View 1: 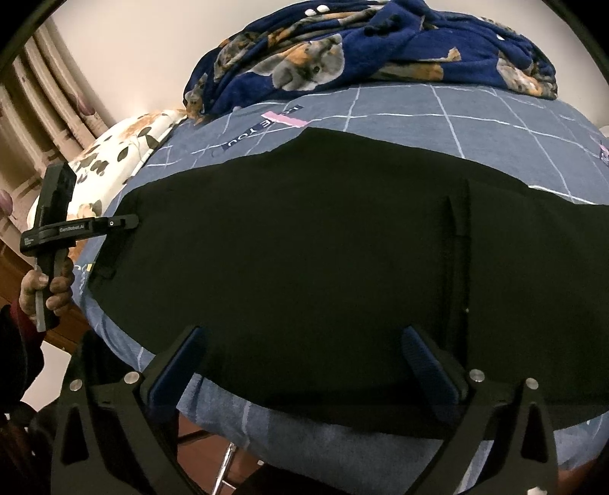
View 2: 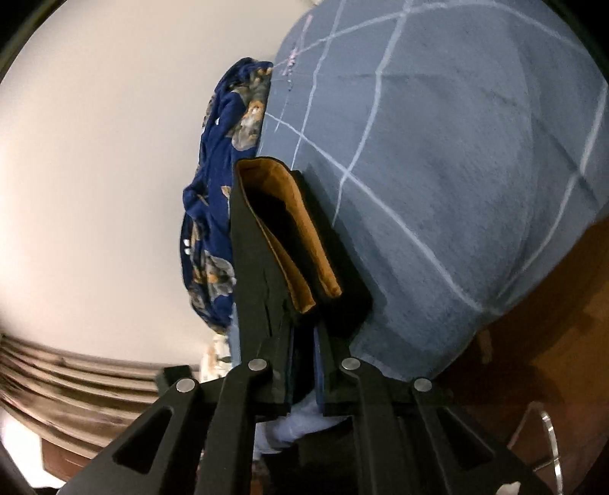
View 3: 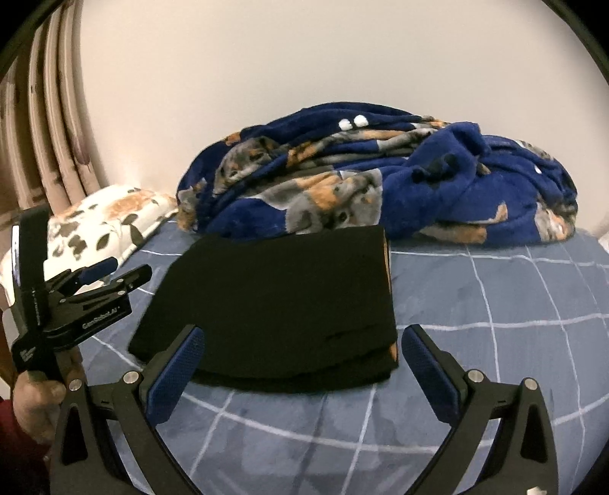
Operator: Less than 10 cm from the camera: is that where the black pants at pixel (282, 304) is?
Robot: Nope.
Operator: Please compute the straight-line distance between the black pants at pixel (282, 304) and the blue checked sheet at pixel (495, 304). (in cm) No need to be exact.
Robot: It comes to 25 cm.
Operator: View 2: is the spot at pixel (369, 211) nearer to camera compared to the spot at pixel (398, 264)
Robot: Nope.
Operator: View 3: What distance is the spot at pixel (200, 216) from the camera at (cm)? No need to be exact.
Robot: Around 40 cm.
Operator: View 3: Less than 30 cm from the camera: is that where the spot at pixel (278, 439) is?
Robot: Yep.
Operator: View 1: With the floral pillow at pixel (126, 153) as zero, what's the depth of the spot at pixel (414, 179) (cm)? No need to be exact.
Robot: Looks like -32 cm.
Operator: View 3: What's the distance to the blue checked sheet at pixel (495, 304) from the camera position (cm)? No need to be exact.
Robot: The blue checked sheet at pixel (495, 304) sits about 20 cm away.
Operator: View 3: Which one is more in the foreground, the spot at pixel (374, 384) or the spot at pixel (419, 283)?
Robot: The spot at pixel (374, 384) is in front.
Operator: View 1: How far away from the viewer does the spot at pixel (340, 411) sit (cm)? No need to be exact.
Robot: It's roughly 9 cm from the lens.
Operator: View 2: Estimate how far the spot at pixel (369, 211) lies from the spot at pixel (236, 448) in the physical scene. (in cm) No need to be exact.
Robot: Straight line: 12 cm.
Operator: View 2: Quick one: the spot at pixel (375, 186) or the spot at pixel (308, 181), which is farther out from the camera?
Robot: Farther: the spot at pixel (308, 181)
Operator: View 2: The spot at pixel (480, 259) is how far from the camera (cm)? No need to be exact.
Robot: It's about 6 cm away.
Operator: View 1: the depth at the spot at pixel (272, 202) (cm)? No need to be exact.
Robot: Looks like 18 cm.
